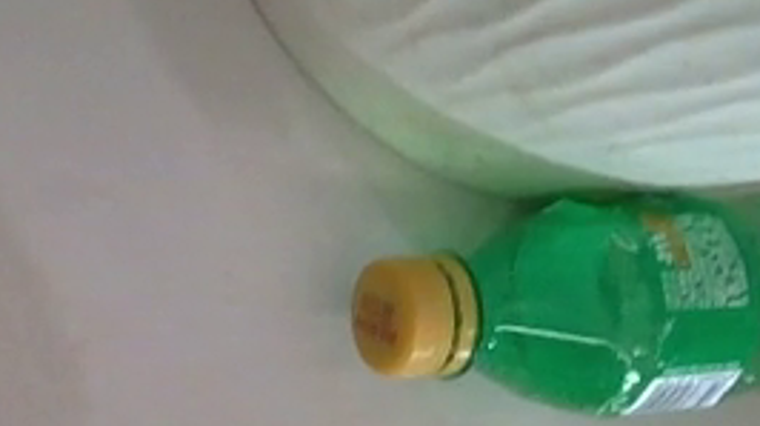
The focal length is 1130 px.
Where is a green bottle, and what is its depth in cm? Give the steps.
Pixel: (641, 301)
Edges: (632, 198), (632, 413)
Apparent size = 413 − 198 = 215 px
True size ≈ 5.5 cm
Distance from the camera = focal length × true size ÷ apparent size = 1130 × 5.5 ÷ 215 = 28.9 cm
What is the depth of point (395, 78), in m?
0.28
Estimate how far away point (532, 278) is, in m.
0.28
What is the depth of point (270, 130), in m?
0.30
